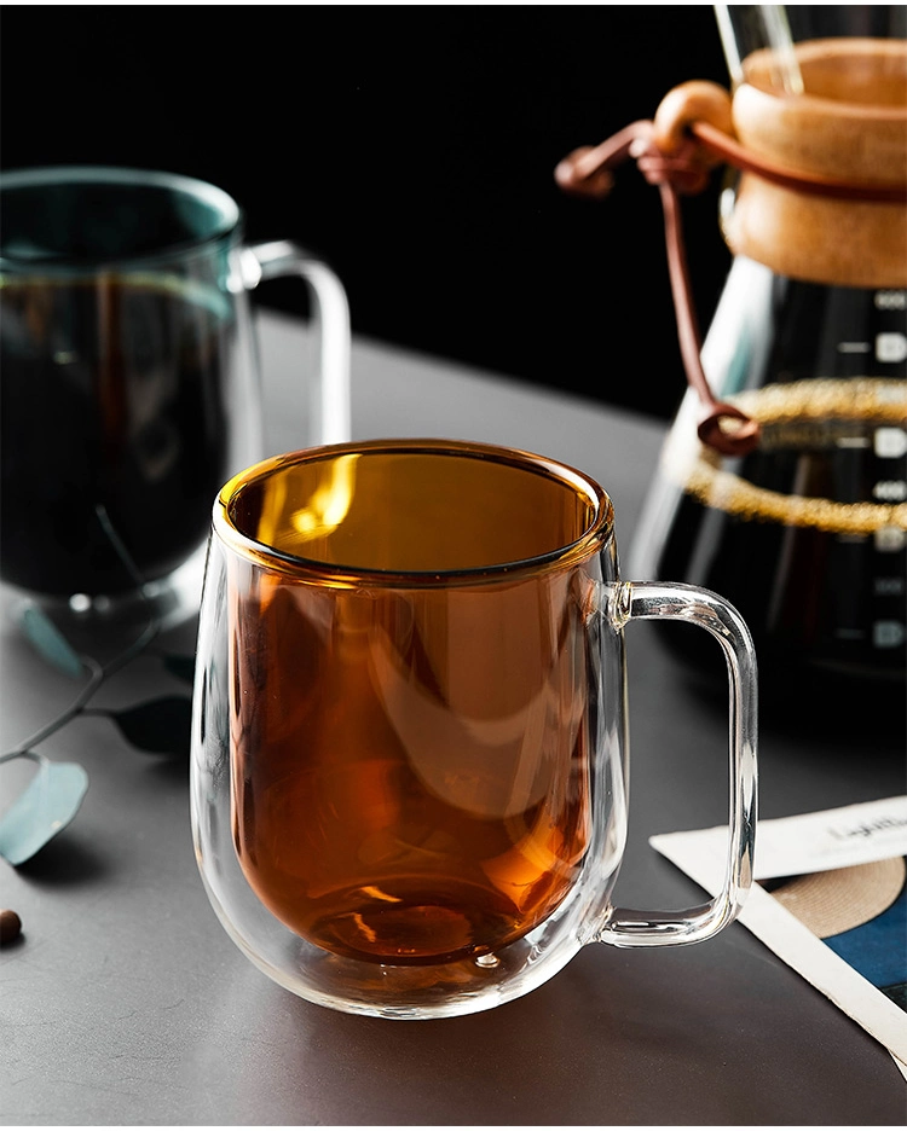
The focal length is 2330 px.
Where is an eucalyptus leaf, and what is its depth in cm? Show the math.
Pixel: (157, 725)
Opposite edges: (86, 712), (191, 726)
Size in the image = √((191 - 86)² + (726 - 712)²) = 106 px
Actual size ≈ 2.5 cm
Depth = focal length × actual size / size in the image = 2330 × 2.5 / 106 = 55.0 cm
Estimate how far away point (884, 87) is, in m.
0.555
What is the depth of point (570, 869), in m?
0.443
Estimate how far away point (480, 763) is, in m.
0.426
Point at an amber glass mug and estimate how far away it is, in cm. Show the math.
Pixel: (428, 725)
Opposite edges: (394, 440), (462, 1010)
Size in the image = √((462 - 394)² + (1010 - 440)²) = 574 px
Actual size ≈ 10.8 cm
Depth = focal length × actual size / size in the image = 2330 × 10.8 / 574 = 43.8 cm
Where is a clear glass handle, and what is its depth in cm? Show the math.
Pixel: (739, 763)
Opposite edges: (699, 940), (703, 592)
Size in the image = √((703 - 699)² + (940 - 592)²) = 348 px
Actual size ≈ 6.7 cm
Depth = focal length × actual size / size in the image = 2330 × 6.7 / 348 = 44.9 cm
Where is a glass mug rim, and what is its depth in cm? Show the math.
Pixel: (415, 575)
Opposite edges: (212, 517), (611, 514)
Size in the image = √((611 - 212)² + (517 - 514)²) = 399 px
Actual size ≈ 7.4 cm
Depth = focal length × actual size / size in the image = 2330 × 7.4 / 399 = 43.2 cm
